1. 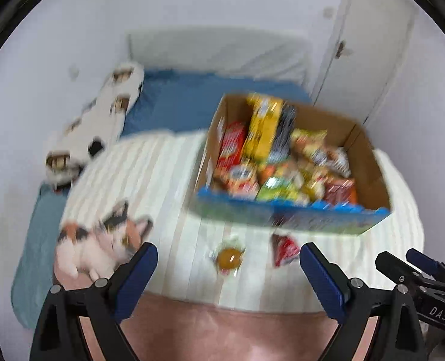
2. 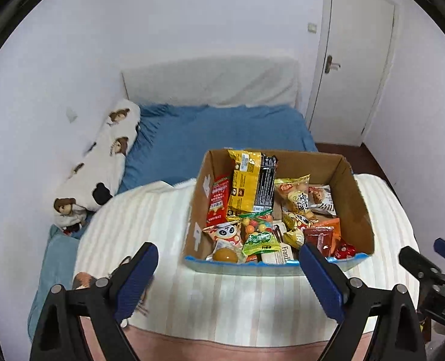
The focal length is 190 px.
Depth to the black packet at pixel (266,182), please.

I'd estimate 13.7 in.

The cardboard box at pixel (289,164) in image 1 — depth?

12.2 in.

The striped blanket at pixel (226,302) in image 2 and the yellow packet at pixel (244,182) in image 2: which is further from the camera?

That's the yellow packet.

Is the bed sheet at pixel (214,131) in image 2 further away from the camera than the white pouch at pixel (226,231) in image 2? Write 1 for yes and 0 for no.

1

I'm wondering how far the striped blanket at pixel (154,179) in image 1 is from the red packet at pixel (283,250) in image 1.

Best guess: 9.4 in.

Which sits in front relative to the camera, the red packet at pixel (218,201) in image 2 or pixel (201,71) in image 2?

the red packet at pixel (218,201) in image 2

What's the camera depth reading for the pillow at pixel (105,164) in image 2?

Maybe 32.1 in.

